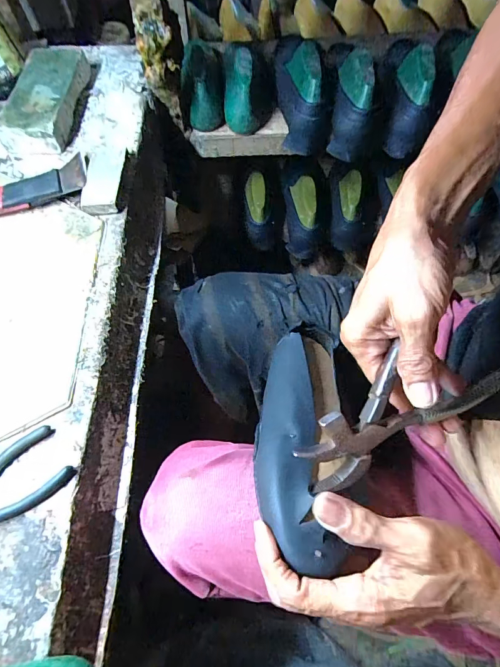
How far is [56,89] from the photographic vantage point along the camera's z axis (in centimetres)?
53.8

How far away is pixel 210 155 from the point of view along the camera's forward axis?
0.710 meters

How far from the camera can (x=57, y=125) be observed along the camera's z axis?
1.700 feet

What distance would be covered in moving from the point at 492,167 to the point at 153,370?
76.6 centimetres

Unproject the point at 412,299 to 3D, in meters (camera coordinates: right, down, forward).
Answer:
(0.108, -0.023, 0.259)

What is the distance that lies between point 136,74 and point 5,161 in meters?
0.251

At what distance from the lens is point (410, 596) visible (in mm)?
235

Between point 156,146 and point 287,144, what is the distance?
23.5 cm

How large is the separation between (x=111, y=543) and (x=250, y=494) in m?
0.166

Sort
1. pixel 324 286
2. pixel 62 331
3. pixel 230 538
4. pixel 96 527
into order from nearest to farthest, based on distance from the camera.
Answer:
1. pixel 230 538
2. pixel 96 527
3. pixel 62 331
4. pixel 324 286

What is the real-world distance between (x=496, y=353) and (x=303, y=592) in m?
0.288

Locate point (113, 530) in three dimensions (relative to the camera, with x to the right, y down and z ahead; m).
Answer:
(-0.146, 0.208, 0.384)

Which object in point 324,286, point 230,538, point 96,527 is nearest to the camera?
point 230,538

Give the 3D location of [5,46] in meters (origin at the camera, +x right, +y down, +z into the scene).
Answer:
(-0.362, -0.422, 0.534)

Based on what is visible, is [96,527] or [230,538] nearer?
[230,538]

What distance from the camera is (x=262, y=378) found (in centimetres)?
52.2

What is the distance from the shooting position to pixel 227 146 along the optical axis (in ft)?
2.285

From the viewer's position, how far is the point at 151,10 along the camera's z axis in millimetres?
512

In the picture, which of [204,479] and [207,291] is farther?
[207,291]

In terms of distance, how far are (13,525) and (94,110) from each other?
578 millimetres

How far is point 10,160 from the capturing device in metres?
0.537

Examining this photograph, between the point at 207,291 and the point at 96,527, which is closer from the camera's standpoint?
the point at 96,527

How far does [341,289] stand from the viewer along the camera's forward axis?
0.473m
